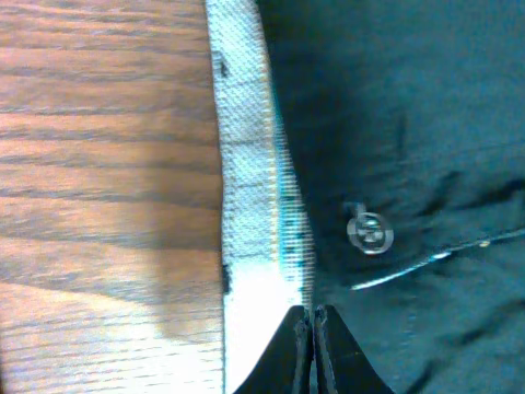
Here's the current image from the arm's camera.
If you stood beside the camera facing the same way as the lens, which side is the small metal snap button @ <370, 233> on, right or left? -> right
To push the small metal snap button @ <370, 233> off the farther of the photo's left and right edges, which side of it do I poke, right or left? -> right
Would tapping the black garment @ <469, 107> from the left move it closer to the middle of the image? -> no
